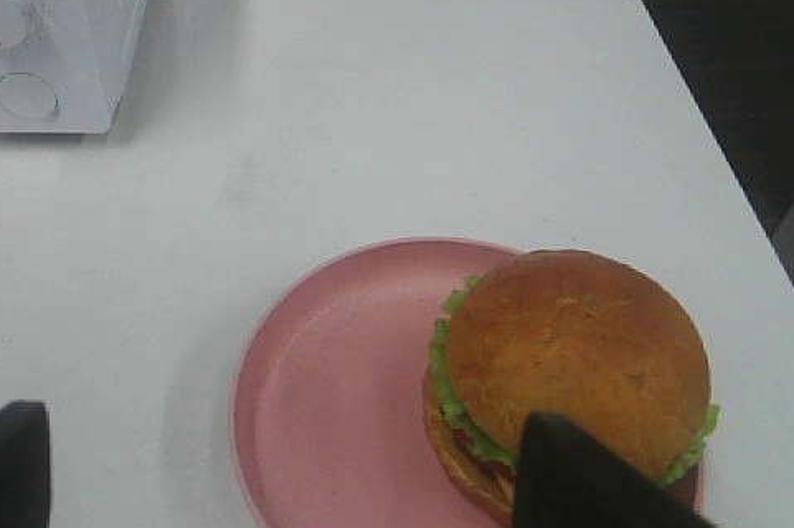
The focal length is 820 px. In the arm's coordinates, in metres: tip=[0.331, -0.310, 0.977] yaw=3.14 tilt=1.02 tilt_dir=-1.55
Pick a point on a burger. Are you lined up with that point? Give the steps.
Burger: pixel (570, 377)
Going straight down, the gripper lands: below the image
Gap right in the image ≈ 0.101 m
Gap up in the image ≈ 0.099 m
Image right, in the arm's axes = (cos(yaw), sin(yaw)) = (cos(3.14), sin(3.14)) = (-1.000, 0.002)
Image up, in the arm's axes = (-sin(yaw), cos(yaw)) = (-0.002, -1.000)
Move = gap right · image right + gap up · image up = 0.101 · (-1.000, 0.002) + 0.099 · (-0.002, -1.000) = (-0.101, -0.099) m
Target = tip + move = (0.331, -0.310) + (-0.101, -0.099) = (0.230, -0.409) m
Length of the move = √((-0.101)² + (-0.099)²) = 0.141 m
Lined up (within 0.02 m)? 0.141 ≥ 0.02, so no
